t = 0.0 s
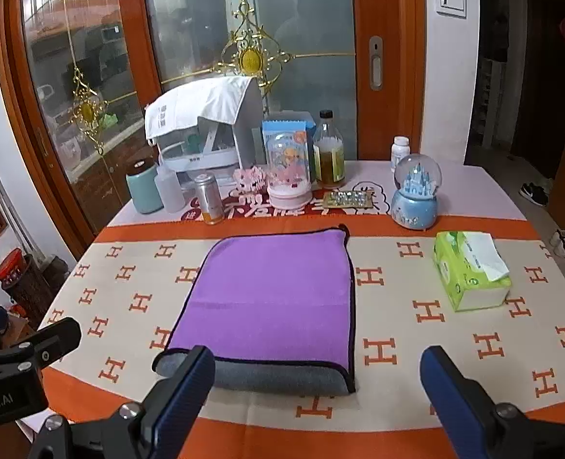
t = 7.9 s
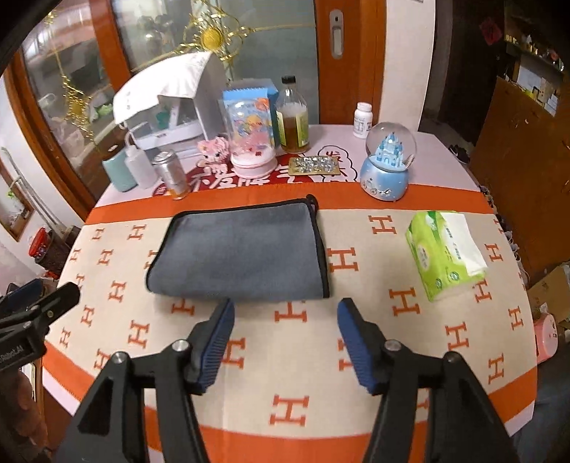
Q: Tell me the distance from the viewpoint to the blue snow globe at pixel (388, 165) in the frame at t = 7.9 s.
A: 14.5 inches.
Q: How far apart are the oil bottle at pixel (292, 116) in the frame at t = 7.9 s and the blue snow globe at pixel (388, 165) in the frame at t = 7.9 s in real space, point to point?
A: 9.4 inches.
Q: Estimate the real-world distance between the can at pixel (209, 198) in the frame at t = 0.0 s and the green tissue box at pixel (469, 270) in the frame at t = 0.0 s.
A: 21.3 inches.
